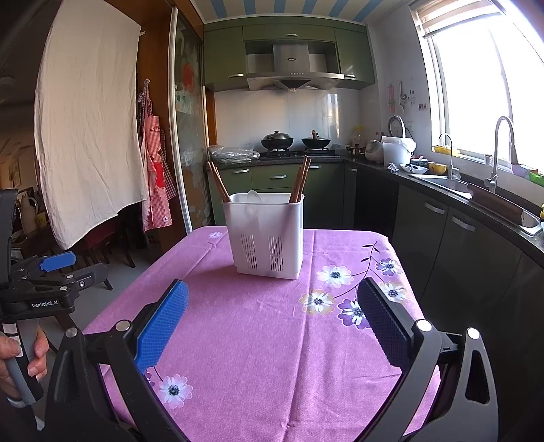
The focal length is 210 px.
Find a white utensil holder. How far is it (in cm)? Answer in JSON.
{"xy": [265, 231], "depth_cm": 37.0}
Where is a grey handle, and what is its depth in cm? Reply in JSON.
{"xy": [431, 207], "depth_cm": 72.0}
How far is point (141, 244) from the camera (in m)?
2.10
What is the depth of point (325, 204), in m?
1.98
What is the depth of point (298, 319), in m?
0.31
